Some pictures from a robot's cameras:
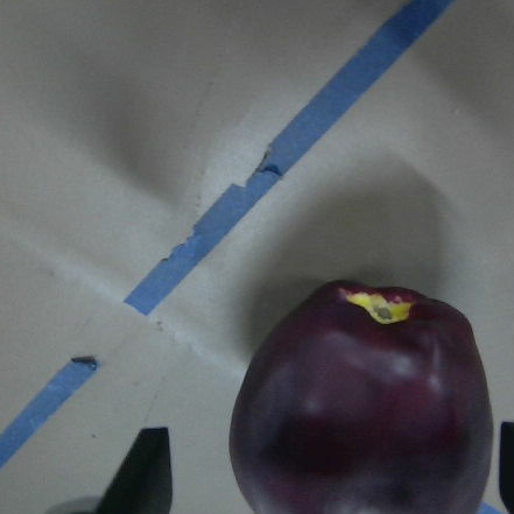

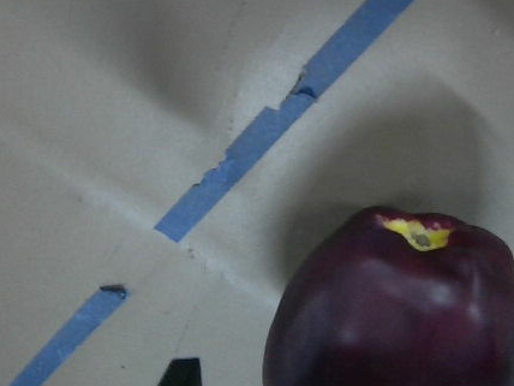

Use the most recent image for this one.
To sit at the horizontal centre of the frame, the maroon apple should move left.
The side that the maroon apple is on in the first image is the right.
